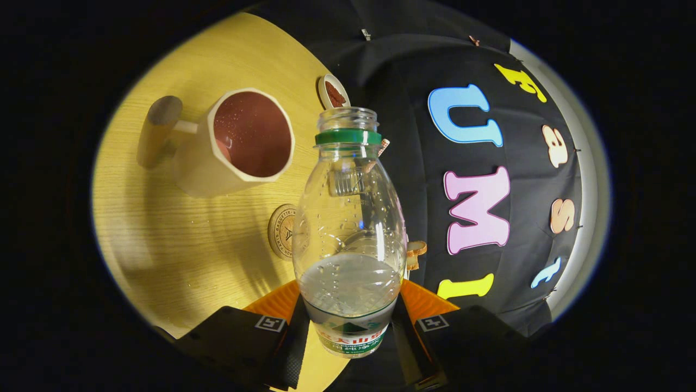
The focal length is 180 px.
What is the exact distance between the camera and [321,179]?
0.266 feet

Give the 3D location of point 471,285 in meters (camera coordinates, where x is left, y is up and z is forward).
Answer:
(-0.506, -0.401, 0.559)

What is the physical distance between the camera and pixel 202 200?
0.143 meters

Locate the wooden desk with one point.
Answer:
[163, 245]

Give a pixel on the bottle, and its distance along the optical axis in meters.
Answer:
(349,229), 0.079 meters

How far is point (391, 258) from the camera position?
84 mm

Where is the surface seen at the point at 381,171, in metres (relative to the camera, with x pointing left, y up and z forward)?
(-0.014, 0.018, 0.086)

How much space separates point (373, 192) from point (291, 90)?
41.3cm

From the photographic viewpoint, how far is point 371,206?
81 mm

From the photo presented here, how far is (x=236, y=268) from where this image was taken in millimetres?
162

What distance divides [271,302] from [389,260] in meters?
0.081

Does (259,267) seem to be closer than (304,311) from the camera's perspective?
No

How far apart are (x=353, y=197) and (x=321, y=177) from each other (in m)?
0.018

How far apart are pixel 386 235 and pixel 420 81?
84.9 cm

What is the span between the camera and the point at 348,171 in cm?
8.0

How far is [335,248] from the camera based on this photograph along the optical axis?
0.261ft

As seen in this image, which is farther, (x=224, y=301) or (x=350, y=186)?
(x=224, y=301)

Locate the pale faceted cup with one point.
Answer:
[238, 142]

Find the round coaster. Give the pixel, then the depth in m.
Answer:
(282, 231), 0.241 m

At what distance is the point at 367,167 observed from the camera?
8.2 cm

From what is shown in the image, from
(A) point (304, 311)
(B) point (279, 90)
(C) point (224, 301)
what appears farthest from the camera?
(B) point (279, 90)
